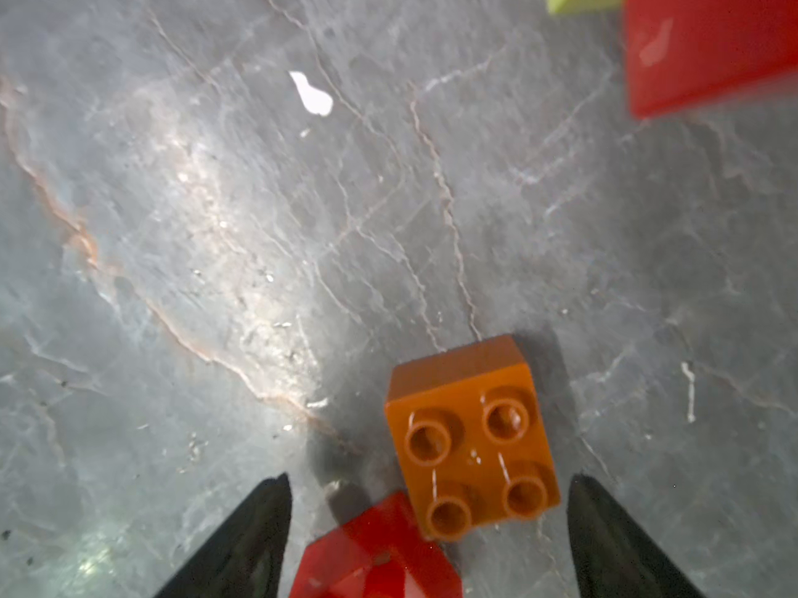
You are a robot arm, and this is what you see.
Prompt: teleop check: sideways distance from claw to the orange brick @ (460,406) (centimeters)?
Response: Around 0.5 cm to the right.

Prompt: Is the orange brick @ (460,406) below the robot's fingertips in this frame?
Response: No.

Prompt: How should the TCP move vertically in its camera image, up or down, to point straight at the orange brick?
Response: Up.

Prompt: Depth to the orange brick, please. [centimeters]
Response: Close to 8.6 cm.

